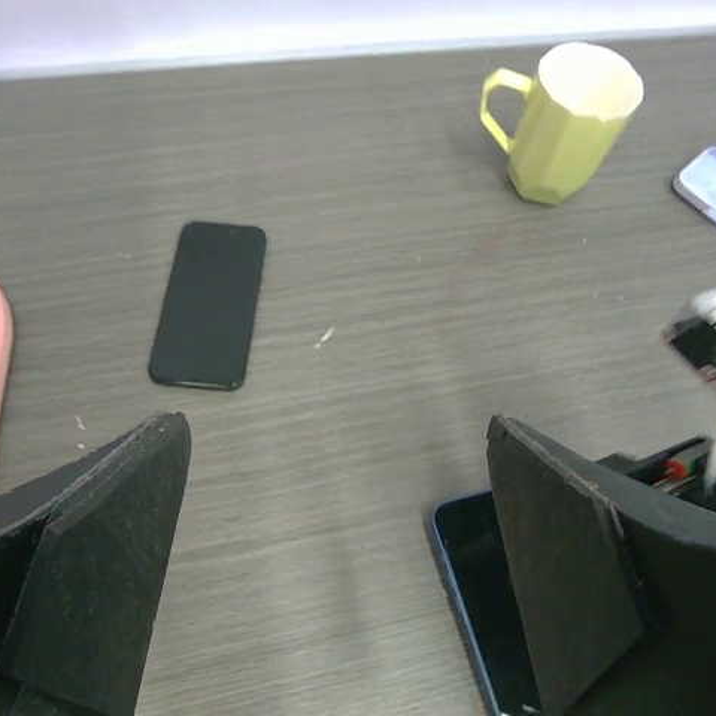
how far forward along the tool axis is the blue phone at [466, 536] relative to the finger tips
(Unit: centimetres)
approximately 7.1 centimetres
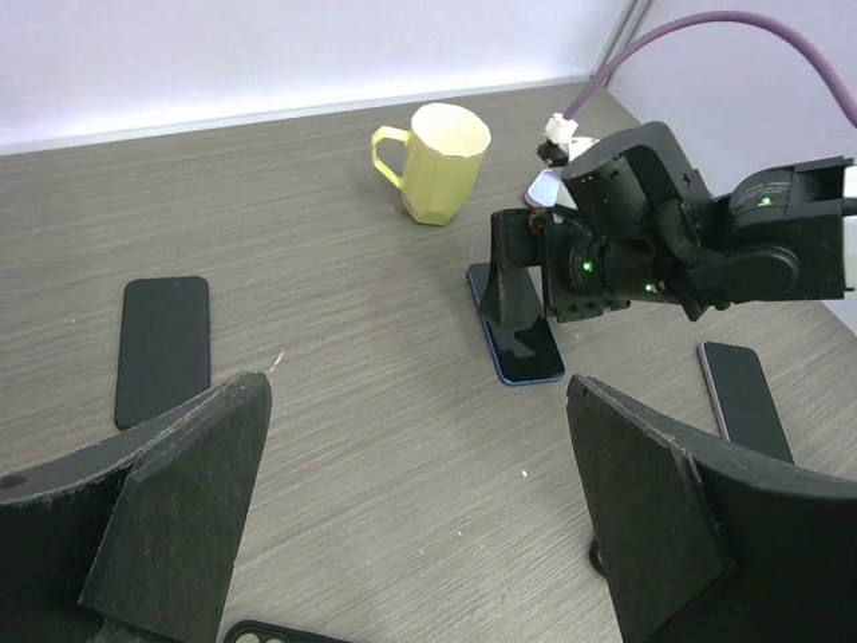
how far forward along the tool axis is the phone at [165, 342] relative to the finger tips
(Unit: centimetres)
approximately 19.4 centimetres
